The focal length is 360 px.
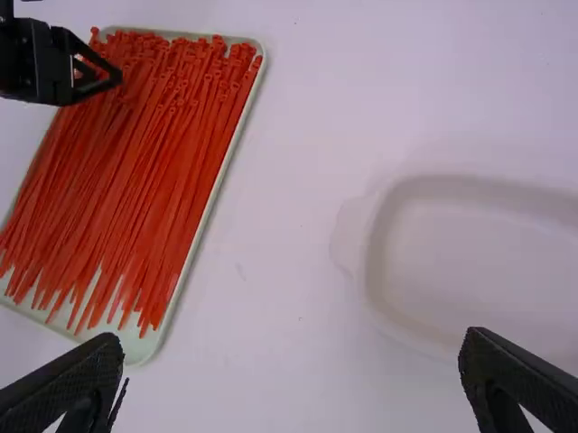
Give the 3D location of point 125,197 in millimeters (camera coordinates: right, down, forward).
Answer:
(-183, -26, 393)

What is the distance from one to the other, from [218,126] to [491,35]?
0.291m

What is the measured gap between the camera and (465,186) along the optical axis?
0.291m

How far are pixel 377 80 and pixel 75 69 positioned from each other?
0.330 metres

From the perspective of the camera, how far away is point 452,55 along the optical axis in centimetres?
34.9

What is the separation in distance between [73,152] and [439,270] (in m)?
0.431

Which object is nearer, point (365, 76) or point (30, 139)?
point (365, 76)

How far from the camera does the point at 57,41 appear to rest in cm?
30.5

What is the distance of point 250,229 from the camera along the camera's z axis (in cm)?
35.4

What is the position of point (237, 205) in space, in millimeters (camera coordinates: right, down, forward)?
(-54, -16, 364)

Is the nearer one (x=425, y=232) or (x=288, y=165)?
(x=425, y=232)

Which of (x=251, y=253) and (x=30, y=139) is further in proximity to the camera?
(x=30, y=139)

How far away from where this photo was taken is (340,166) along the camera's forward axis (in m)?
0.348

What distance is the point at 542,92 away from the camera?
318 millimetres

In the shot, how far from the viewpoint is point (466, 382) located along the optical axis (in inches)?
3.65

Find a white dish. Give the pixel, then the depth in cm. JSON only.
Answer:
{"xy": [469, 262], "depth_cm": 29.4}

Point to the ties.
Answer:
[127,172]

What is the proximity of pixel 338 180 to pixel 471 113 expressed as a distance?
13.9 cm

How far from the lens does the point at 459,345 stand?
27.5 cm
